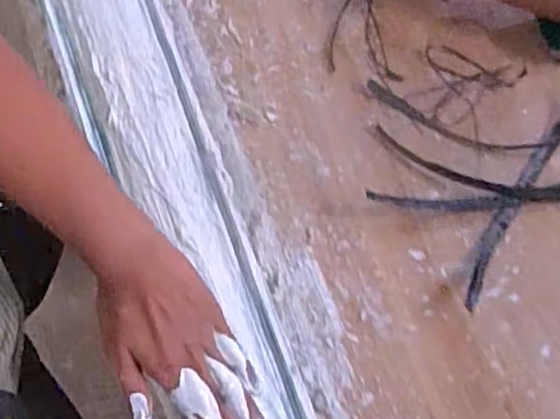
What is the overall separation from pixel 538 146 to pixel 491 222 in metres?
0.09

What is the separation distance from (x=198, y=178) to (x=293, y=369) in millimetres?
191

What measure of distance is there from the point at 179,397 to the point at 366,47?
402mm

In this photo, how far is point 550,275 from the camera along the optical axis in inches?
24.07

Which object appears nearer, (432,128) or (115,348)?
(115,348)

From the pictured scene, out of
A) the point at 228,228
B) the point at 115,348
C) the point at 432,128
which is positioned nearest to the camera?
the point at 115,348

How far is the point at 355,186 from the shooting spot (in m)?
0.64

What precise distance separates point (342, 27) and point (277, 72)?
0.282 feet

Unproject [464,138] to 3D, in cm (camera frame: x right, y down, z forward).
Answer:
(18.9, -7.3, 65.5)

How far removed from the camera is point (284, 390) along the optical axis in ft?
1.76

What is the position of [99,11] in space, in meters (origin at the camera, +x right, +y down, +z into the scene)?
(-0.176, -0.192, 0.630)

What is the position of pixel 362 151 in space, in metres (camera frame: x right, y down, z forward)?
(0.084, -0.059, 0.651)

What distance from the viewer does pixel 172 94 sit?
608 millimetres

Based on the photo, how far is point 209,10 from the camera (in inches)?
27.15

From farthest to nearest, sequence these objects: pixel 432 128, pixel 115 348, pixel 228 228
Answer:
pixel 432 128 > pixel 228 228 > pixel 115 348

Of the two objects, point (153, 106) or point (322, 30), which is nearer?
point (153, 106)

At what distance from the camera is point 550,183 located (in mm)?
631

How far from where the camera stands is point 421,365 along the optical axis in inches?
23.33

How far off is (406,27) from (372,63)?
0.189 feet

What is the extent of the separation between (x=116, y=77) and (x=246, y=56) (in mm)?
143

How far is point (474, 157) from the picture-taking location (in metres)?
0.65

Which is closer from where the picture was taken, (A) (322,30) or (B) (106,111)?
(B) (106,111)

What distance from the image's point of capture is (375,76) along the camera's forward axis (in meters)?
0.67
